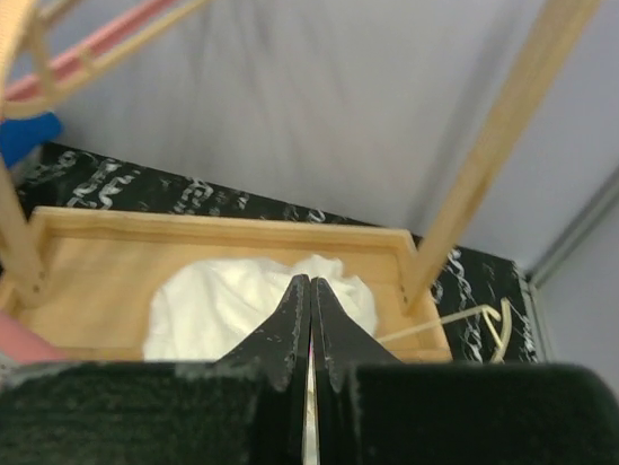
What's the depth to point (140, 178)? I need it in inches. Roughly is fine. 31 inches
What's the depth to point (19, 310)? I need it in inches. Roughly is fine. 22 inches
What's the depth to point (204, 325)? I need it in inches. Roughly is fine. 20 inches
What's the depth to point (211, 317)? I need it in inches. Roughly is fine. 21 inches
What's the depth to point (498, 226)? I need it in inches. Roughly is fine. 30 inches
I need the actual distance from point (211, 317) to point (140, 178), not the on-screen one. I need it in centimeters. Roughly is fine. 37 centimeters
